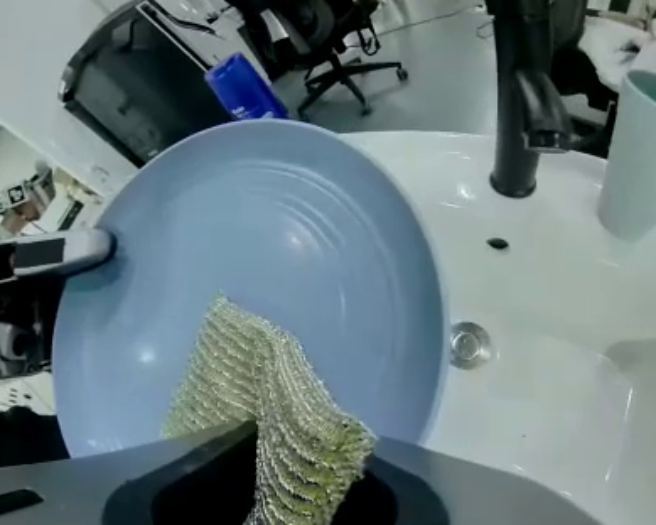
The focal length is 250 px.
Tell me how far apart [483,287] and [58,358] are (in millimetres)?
362

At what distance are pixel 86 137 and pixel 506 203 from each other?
5.590 ft

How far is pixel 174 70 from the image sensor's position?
877 mm

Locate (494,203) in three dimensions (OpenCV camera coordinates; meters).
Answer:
(0.164, -0.060, 0.237)

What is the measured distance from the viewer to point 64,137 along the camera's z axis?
852 millimetres

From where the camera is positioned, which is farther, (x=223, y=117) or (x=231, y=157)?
(x=223, y=117)

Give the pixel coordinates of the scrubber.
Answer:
(277, 461)

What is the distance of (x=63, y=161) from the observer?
870 mm

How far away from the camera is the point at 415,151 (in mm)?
300

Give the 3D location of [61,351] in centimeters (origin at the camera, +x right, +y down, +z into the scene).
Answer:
(-20.8, 6.5, 12.7)

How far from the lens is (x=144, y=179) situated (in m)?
0.15

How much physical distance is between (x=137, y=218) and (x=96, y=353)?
0.374 feet

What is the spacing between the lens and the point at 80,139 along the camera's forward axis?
917mm

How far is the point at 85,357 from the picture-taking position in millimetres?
137

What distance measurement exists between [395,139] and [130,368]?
37.7 cm

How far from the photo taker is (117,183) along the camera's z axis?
685mm

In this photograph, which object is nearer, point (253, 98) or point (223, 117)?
point (253, 98)

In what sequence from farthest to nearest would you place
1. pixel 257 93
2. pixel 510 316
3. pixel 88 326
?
pixel 257 93
pixel 510 316
pixel 88 326
